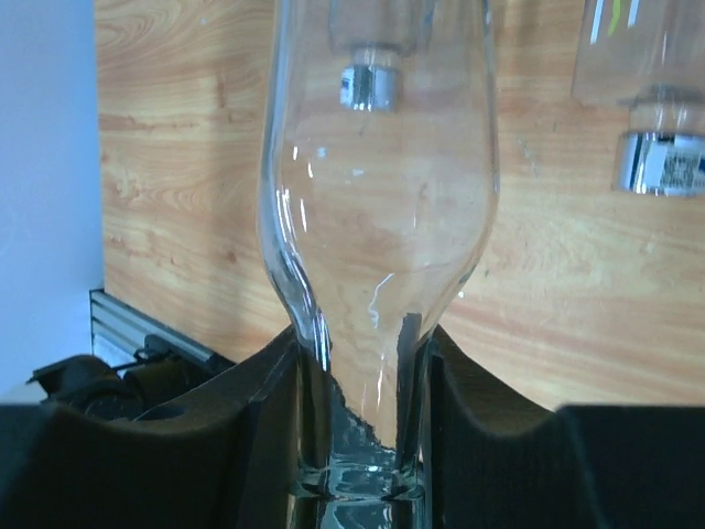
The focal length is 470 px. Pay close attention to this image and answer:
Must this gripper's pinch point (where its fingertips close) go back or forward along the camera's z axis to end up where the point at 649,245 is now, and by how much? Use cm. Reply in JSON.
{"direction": "forward", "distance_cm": 9.1}

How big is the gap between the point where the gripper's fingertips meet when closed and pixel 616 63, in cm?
12.9

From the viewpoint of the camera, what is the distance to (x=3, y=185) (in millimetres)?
684

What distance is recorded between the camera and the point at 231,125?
48.7 centimetres

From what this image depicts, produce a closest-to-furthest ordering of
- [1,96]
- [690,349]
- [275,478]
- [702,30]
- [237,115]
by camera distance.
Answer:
1. [275,478]
2. [702,30]
3. [690,349]
4. [237,115]
5. [1,96]

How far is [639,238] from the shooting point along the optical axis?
0.799ft

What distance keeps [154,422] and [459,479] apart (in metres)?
0.04

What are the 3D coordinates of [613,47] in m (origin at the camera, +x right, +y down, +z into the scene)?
(0.094, -0.078, 0.163)

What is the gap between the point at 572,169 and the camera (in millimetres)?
264

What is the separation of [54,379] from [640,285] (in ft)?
1.73

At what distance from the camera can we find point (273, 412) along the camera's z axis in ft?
0.29

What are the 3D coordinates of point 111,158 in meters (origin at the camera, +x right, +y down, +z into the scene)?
(-0.341, -0.152, 0.695)

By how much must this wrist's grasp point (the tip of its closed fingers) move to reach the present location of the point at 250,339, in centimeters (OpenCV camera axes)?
(-11.1, 6.0, 35.7)

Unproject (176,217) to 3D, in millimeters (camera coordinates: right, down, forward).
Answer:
(-209, -56, 582)

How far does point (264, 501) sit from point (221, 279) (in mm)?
465

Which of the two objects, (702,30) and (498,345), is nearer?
(702,30)

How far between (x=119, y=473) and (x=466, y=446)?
39 millimetres

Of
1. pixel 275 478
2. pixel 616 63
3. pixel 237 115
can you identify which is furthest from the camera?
pixel 237 115

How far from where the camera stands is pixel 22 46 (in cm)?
66.7

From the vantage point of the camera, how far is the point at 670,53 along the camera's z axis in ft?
0.48

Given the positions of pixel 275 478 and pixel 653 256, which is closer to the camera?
pixel 275 478

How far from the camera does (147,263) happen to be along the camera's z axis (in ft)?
2.14

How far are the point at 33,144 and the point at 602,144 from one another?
2.444 feet

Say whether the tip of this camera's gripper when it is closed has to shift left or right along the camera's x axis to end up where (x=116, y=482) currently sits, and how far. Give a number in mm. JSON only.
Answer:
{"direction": "left", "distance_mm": 27}

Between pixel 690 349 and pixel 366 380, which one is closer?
pixel 366 380

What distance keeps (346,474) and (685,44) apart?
164 mm

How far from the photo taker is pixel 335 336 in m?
0.11
